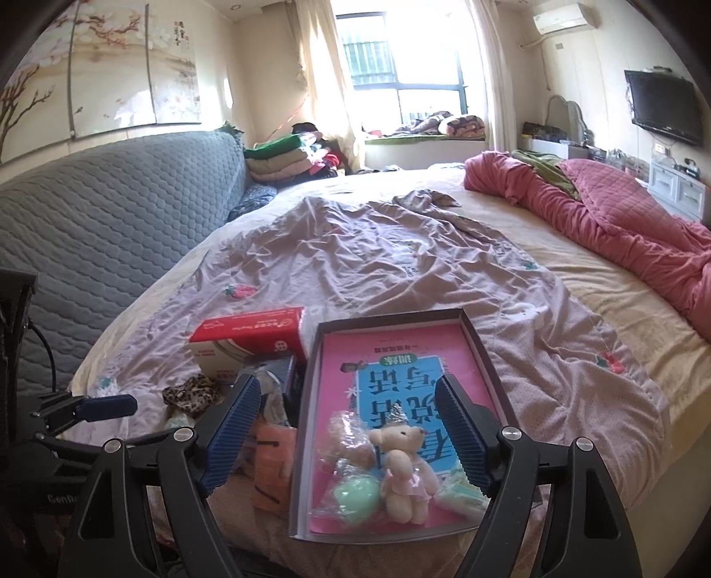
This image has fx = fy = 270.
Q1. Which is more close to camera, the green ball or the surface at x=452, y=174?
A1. The green ball.

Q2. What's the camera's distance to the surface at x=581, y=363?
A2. 10.4 in.

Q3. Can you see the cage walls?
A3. No.

